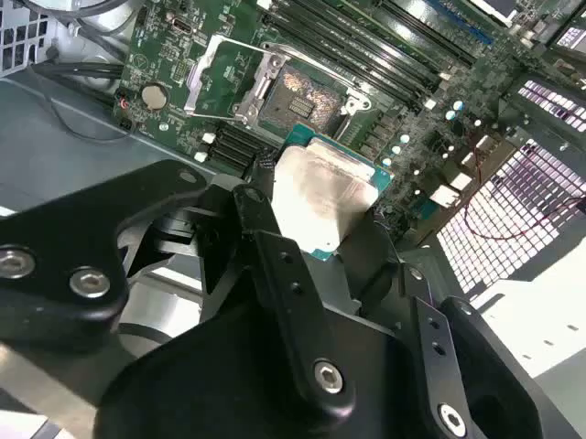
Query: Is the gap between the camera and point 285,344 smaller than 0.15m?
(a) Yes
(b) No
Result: (a) Yes
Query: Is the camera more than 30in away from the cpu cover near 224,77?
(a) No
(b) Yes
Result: (a) No
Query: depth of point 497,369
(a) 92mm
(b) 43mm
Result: (a) 92mm
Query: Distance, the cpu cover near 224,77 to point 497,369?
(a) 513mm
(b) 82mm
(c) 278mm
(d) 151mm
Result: (c) 278mm
